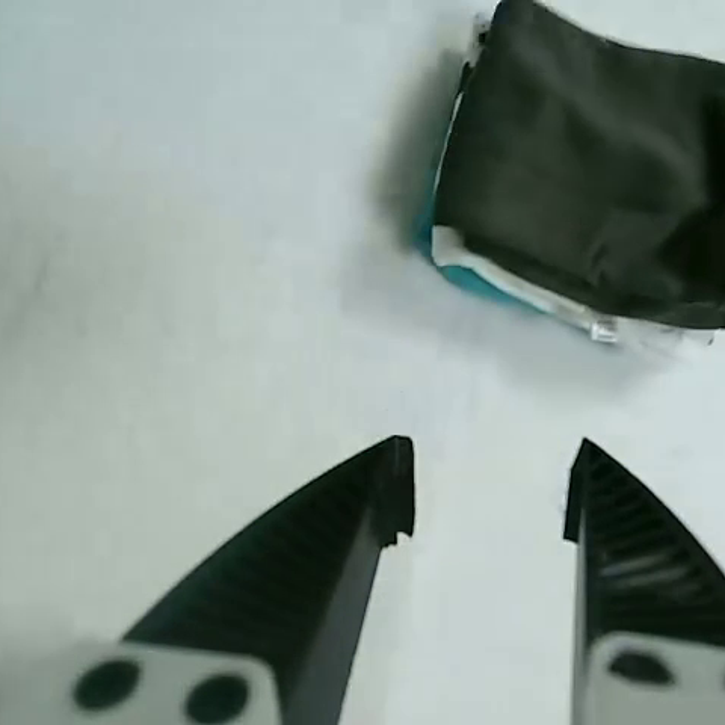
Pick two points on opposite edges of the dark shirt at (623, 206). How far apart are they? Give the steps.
Real size ≈ 14.0 cm
Endpoints: (586, 329), (670, 54)
Apparent size = √((670 − 586)² + (329 − 54)²) = 288 px
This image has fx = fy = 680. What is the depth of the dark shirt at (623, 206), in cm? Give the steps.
Depth = focal length × real size ÷ apparent size = 680 × 14.0 ÷ 288 = 33.1 cm
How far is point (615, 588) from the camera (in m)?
0.090
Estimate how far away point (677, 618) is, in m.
0.085
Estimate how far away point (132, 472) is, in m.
0.299
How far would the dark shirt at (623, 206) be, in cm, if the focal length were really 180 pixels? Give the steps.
Depth = focal length × real size ÷ apparent size = 180 × 14.0 ÷ 288 = 8.8 cm
